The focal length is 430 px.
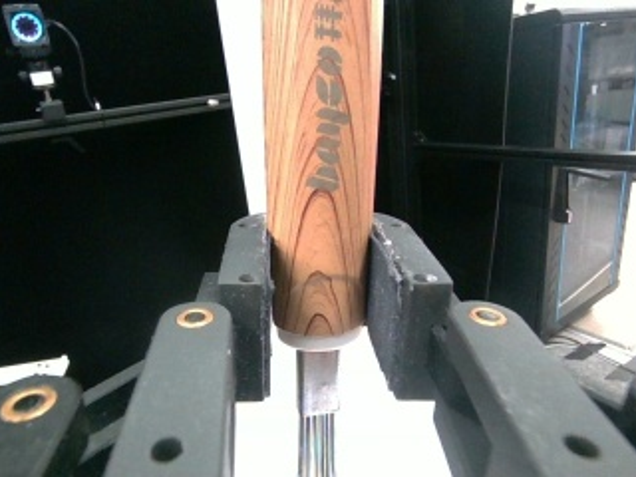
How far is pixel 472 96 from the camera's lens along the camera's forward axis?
1.333 metres

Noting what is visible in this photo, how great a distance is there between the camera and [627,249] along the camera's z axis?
2.453 meters

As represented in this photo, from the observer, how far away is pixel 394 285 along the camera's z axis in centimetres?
8.2

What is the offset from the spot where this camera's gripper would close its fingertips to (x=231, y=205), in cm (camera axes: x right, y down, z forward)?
(-26.7, -10.6, 119.1)

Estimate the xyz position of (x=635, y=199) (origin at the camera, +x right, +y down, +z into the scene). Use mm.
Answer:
(2218, -273, 3157)

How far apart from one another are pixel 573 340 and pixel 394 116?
3.833ft

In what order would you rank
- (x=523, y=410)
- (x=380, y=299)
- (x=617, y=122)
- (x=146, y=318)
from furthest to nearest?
(x=617, y=122)
(x=146, y=318)
(x=380, y=299)
(x=523, y=410)

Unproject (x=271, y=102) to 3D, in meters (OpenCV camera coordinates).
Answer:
(-0.010, -0.029, 0.091)

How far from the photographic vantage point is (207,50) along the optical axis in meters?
1.183

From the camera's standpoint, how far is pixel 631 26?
147.2 cm

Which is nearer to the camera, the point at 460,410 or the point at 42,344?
the point at 460,410

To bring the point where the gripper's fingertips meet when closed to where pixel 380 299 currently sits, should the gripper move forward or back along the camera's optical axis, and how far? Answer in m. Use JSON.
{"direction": "back", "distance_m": 0.021}

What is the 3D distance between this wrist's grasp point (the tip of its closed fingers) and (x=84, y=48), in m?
1.166

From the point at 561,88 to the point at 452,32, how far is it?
36.0cm

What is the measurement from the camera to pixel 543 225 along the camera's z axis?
145.9cm

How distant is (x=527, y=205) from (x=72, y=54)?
1.400m

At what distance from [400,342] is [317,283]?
23 millimetres

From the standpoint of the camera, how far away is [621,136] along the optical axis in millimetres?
1628

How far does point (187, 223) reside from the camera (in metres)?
1.236

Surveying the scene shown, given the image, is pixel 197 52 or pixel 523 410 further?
pixel 197 52

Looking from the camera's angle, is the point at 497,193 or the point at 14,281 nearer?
the point at 14,281

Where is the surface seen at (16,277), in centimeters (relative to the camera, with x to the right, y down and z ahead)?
(-74.6, 9.6, 101.9)

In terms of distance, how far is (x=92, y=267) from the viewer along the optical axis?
1115 mm

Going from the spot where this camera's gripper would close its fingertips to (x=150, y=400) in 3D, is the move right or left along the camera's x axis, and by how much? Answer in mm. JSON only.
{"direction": "left", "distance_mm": 23}

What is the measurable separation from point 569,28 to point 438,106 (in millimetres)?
397

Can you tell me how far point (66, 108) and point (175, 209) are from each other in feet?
1.216

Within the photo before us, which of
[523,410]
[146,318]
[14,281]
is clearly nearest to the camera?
[523,410]
